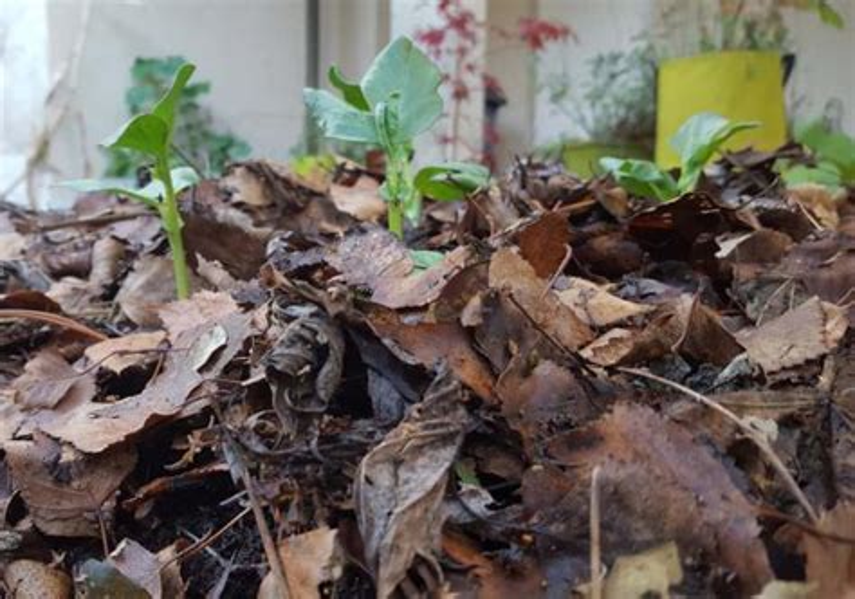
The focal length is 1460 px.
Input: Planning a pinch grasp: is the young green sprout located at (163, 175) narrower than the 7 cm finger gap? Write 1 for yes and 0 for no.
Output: 1
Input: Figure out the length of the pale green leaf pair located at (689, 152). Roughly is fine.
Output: about 7 cm
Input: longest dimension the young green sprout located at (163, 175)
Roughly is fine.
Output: about 9 cm
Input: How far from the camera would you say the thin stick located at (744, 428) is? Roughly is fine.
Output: about 42 cm
